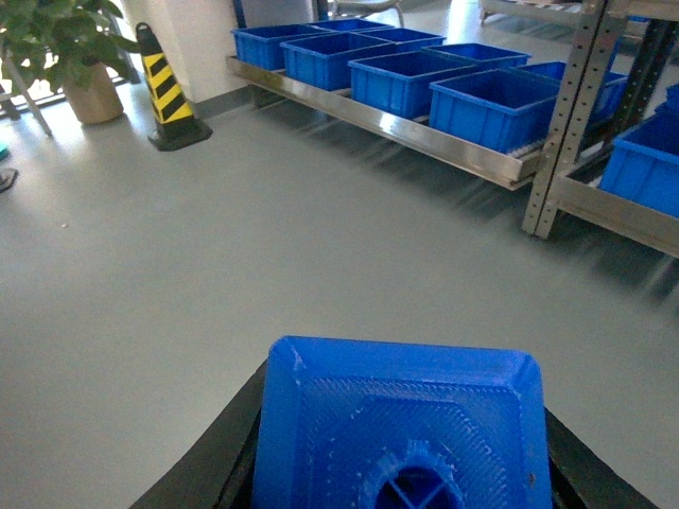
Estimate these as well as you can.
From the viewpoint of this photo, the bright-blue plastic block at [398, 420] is 0.064 m away.
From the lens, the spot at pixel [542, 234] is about 1.643 m away.
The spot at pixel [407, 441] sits 0.063 m from the camera.
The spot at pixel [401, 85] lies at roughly 1.664 m from the camera.
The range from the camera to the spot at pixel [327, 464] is 0.062 m.
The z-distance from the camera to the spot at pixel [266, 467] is 0.065 m.
